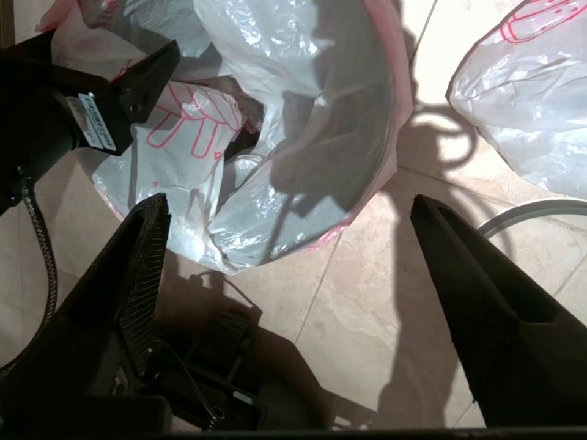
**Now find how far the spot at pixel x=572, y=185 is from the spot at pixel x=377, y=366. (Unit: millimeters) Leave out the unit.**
407

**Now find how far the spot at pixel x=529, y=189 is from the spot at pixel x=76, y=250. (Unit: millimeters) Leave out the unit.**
745

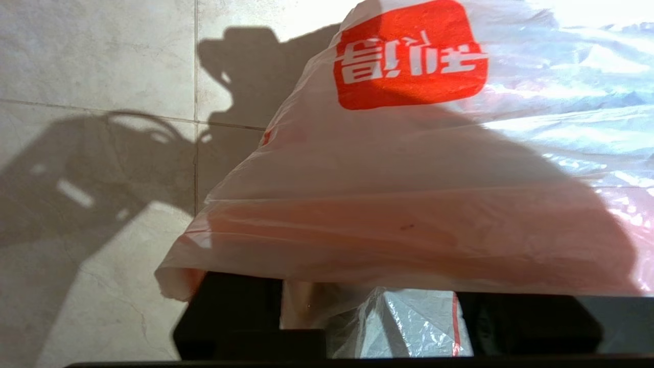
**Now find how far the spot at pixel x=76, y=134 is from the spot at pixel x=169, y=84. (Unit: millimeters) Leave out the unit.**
113

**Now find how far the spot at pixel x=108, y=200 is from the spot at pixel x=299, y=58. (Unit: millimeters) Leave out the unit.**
263

